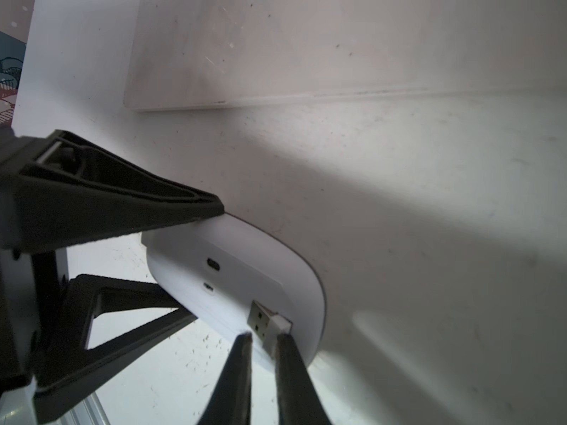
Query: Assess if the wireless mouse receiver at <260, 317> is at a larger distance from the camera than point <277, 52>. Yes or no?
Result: No.
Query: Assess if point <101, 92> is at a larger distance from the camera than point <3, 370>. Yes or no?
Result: Yes.
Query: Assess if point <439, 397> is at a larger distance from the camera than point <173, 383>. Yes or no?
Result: No.
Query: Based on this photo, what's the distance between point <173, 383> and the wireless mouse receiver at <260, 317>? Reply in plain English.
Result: The Euclidean distance from point <173, 383> to the wireless mouse receiver at <260, 317> measures 12.0cm.
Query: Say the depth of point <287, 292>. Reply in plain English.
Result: The estimated depth of point <287, 292> from the camera is 9.3cm.
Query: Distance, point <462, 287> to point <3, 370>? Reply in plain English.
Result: Point <3, 370> lies at a distance from point <462, 287> of about 15.5cm.
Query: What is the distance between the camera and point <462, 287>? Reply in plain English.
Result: The distance between the lens and point <462, 287> is 9.1cm.
